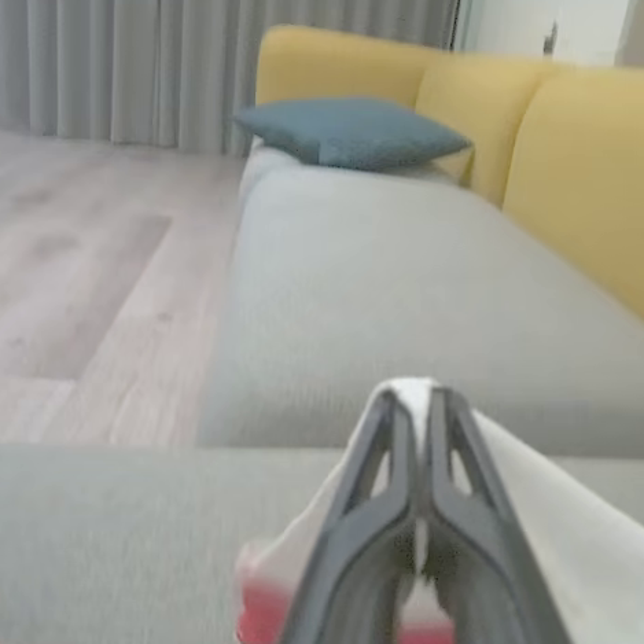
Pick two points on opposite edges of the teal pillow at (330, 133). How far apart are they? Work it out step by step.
Actual size ≈ 53.9 cm
Endpoints: (254, 133), (457, 133)
Apparent size = 457 - 254 = 203 px
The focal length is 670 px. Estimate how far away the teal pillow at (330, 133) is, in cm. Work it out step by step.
Depth = focal length × actual size / apparent size = 670 × 53.9 / 203 = 177.9 cm
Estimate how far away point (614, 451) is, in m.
0.667
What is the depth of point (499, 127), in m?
1.713
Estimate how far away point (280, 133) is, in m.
1.699
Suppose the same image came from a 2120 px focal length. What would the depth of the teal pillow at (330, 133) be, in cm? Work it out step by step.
Depth = focal length × actual size / apparent size = 2120 × 53.9 / 203 = 562.9 cm
